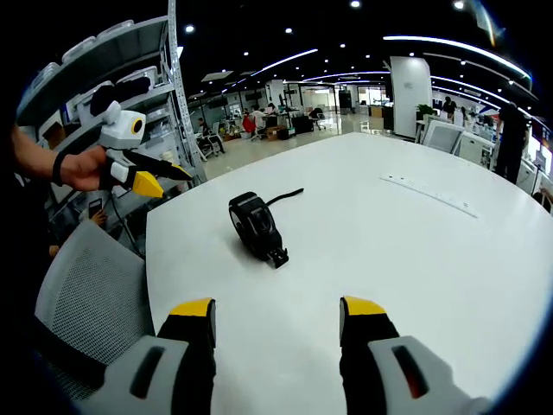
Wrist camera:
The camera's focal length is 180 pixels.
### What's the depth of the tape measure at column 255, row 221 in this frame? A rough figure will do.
237 millimetres.

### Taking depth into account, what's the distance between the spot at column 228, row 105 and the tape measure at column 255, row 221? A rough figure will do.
6380 millimetres.

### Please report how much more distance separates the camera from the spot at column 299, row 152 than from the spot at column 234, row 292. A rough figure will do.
495 millimetres.

